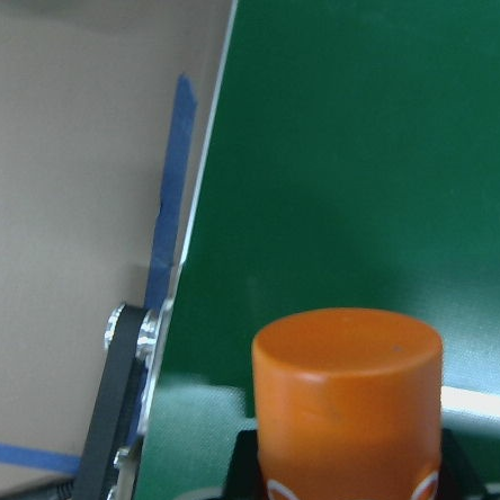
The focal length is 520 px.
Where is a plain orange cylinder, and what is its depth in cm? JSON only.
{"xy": [348, 377], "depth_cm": 11.3}
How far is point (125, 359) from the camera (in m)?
0.202
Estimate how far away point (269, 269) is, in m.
0.170
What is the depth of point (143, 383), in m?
0.206
